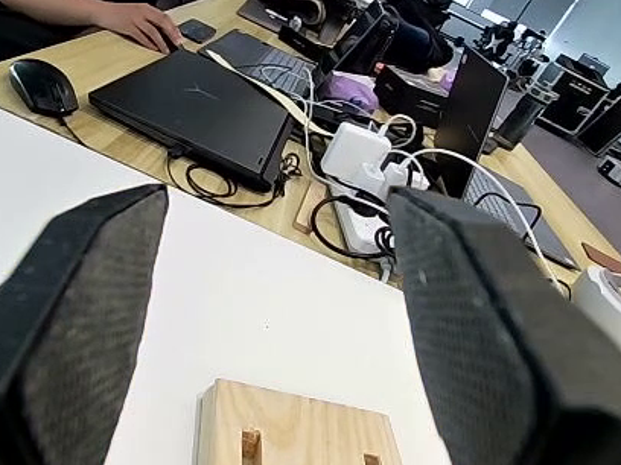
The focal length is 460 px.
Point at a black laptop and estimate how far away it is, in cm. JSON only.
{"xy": [187, 104], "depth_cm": 67.1}
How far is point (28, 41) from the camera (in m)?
0.784
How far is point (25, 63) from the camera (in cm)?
54.9
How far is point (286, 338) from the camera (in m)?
0.400
